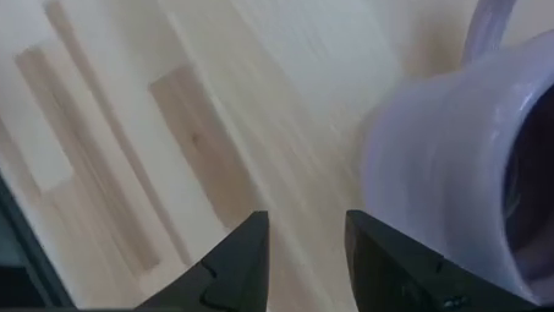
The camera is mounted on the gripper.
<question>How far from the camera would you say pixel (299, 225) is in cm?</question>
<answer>About 19.1 centimetres</answer>
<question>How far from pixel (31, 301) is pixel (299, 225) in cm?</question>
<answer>About 27.4 centimetres</answer>
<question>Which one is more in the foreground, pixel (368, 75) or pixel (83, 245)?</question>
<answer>Pixel (368, 75)</answer>
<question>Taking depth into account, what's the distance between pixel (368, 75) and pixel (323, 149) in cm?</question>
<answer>About 4.2 centimetres</answer>
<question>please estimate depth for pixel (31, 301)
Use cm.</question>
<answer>About 32.8 centimetres</answer>
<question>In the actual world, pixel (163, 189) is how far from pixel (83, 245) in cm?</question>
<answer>About 8.2 centimetres</answer>
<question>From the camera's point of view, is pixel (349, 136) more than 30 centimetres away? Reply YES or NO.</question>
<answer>NO</answer>
